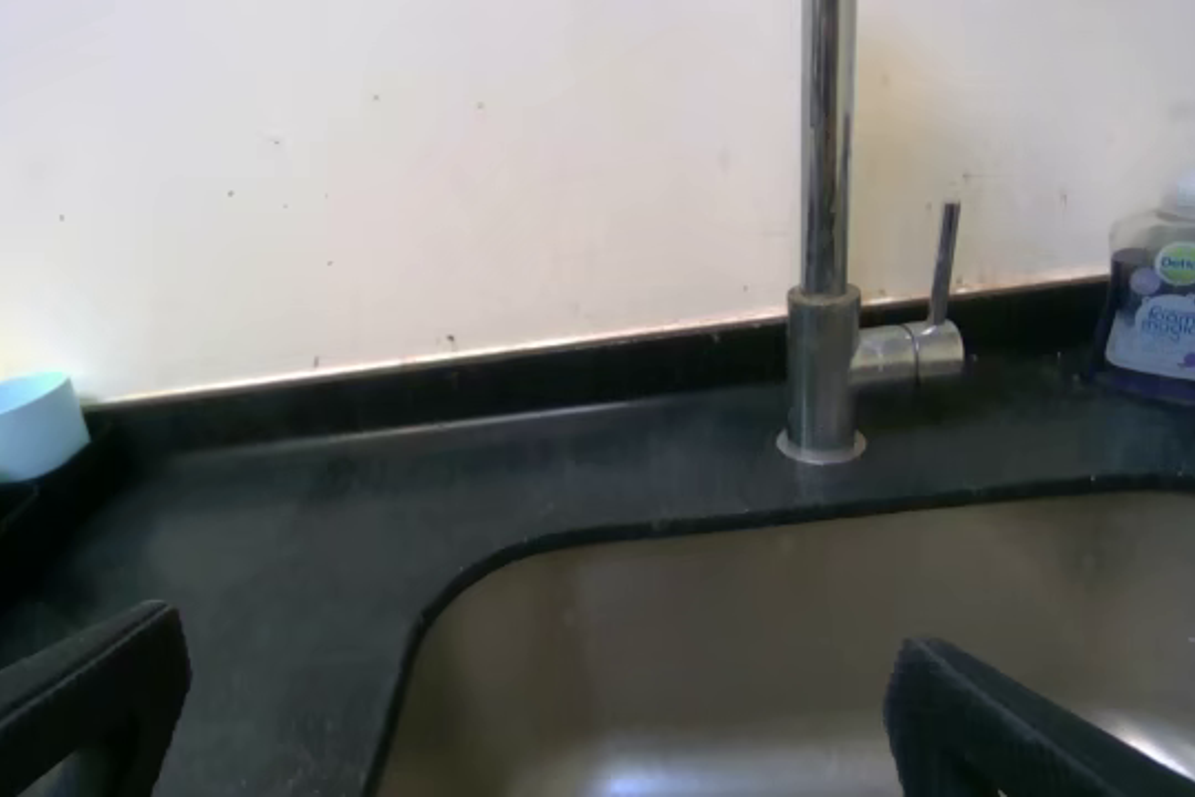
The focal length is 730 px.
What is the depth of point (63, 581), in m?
0.419
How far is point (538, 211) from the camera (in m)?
0.453
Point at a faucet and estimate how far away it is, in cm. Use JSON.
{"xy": [842, 357], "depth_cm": 37.0}
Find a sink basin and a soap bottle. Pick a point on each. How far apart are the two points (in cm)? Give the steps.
Sink basin: pixel (651, 667), depth: about 39.9 cm
Soap bottle: pixel (1171, 335), depth: about 39.0 cm
Gap in the image plane: about 33.5 cm
Depth gap = 39.9 - 39.0 = 0.9 cm
Straight-line distance = sqrt(gap in the image plane^2 + depth gap^2) = sqrt(33.5^2 + 0.9^2) = 33.5 cm
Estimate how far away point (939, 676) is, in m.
0.087
